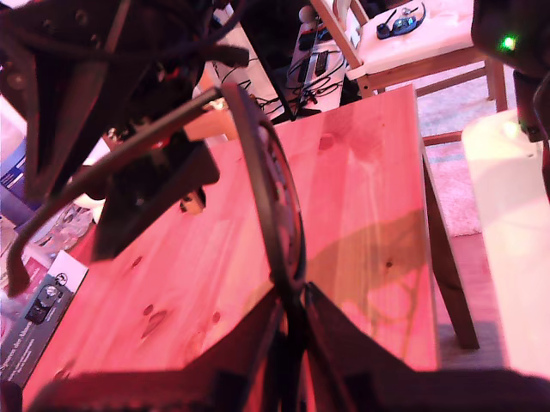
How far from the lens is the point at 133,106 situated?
19.2 centimetres

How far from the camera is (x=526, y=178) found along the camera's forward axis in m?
0.350

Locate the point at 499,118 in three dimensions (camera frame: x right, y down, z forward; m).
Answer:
(0.230, -0.097, 0.410)

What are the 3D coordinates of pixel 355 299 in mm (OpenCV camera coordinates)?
(69, 82, 359)

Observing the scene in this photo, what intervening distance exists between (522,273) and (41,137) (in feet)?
1.040

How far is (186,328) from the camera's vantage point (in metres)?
0.429

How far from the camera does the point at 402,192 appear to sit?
0.424 m

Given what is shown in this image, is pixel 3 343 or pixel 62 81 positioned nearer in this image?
pixel 62 81

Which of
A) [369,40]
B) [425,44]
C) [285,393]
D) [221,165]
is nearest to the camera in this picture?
[285,393]

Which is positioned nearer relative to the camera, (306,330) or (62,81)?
(306,330)

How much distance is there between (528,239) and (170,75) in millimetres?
291

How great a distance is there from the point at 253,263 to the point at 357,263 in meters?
0.128

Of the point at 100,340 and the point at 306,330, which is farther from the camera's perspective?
the point at 100,340

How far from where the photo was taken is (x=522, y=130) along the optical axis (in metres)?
0.382

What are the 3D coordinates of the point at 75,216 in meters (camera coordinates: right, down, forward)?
(-0.361, 0.011, 0.687)

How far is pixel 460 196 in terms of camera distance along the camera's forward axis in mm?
1294

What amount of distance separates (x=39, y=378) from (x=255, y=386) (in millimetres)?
528

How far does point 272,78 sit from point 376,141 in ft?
3.052

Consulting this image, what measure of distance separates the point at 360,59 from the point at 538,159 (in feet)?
3.134

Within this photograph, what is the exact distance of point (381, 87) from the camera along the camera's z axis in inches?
47.95

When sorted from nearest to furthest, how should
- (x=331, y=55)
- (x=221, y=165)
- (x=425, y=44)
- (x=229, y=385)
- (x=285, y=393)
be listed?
(x=229, y=385), (x=285, y=393), (x=221, y=165), (x=425, y=44), (x=331, y=55)

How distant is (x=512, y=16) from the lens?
0.939 ft

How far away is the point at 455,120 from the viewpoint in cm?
150.3
